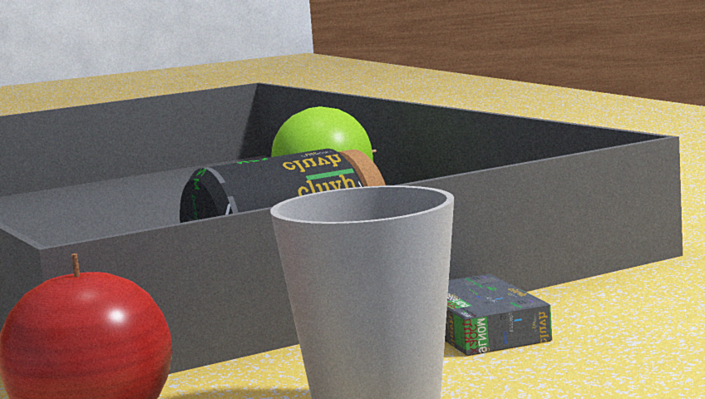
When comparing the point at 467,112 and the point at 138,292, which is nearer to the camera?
the point at 138,292

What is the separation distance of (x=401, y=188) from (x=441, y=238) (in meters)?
0.056

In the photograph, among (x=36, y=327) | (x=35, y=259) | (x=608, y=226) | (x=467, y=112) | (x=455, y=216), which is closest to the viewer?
(x=36, y=327)

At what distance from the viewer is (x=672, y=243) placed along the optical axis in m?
0.853

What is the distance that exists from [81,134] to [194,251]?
61.1 centimetres

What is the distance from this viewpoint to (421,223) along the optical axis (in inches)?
22.61

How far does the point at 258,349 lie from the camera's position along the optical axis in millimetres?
722

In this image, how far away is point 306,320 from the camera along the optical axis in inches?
23.35

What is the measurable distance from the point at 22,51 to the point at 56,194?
122.6 centimetres

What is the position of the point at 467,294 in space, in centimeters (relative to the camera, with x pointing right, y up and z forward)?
(6.1, -5.0, 72.9)

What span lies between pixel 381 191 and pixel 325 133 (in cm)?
39.1

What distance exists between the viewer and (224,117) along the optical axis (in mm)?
1345

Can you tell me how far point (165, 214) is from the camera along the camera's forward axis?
43.46 inches

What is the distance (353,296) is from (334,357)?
0.101 feet

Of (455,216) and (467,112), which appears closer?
(455,216)

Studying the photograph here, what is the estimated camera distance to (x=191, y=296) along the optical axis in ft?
2.297

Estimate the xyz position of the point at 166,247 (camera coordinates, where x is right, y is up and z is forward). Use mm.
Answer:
(-93, -24, 690)

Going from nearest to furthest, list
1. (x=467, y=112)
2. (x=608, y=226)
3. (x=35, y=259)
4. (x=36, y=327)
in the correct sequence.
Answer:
1. (x=36, y=327)
2. (x=35, y=259)
3. (x=608, y=226)
4. (x=467, y=112)

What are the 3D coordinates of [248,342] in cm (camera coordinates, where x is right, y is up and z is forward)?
(-5.4, -7.5, 71.9)

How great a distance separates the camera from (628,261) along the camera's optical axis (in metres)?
0.837

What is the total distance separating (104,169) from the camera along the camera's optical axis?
1.293 m

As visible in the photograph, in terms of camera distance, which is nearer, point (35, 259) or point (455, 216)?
point (35, 259)

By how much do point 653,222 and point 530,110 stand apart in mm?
740
